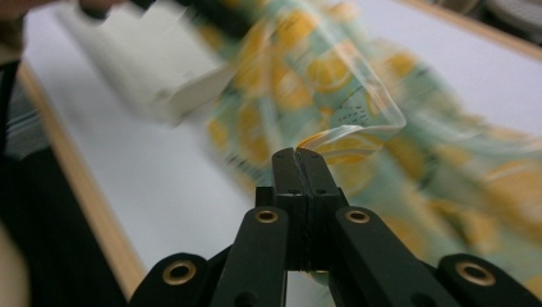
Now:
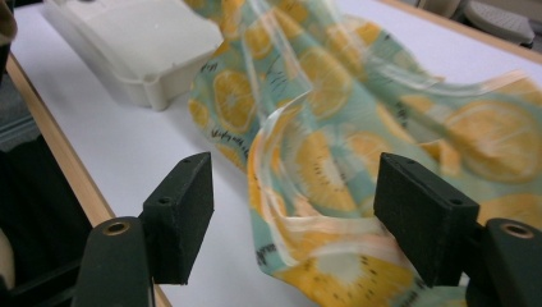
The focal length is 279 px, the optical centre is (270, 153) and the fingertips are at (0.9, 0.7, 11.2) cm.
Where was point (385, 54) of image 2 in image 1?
[420, 92]
